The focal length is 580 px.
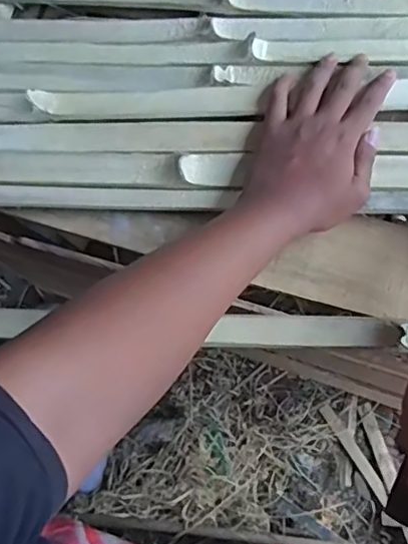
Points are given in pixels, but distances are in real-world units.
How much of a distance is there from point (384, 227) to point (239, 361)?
382mm

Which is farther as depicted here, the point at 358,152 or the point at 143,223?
the point at 143,223

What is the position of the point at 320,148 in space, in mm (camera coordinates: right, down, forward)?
(100, -105, 485)

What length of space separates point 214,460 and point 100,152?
1.422 ft

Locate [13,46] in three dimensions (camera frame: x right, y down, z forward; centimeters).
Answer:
(-18.7, -22.3, 59.3)

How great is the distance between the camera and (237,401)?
822 mm

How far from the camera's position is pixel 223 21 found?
0.562 metres

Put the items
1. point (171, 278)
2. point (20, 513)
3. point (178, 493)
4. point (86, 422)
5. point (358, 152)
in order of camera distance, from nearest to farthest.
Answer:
point (20, 513)
point (86, 422)
point (171, 278)
point (358, 152)
point (178, 493)

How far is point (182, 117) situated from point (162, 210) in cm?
9.0

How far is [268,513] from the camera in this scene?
2.547 feet

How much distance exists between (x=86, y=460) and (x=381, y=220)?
0.338m

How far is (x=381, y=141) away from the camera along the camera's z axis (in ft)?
1.679

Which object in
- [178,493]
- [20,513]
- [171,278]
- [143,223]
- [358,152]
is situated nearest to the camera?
[20,513]

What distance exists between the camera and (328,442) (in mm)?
801

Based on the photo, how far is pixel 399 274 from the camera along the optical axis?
0.509 m

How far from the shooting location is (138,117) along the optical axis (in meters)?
0.552

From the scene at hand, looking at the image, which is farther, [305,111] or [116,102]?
[116,102]

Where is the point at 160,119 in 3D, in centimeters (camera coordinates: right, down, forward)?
(-3.9, -14.2, 54.6)

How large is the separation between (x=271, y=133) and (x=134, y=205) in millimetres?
141

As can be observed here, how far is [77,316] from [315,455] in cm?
56.4

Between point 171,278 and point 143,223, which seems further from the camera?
point 143,223

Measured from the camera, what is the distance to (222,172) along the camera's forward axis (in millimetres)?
528

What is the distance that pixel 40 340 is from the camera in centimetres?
32.5
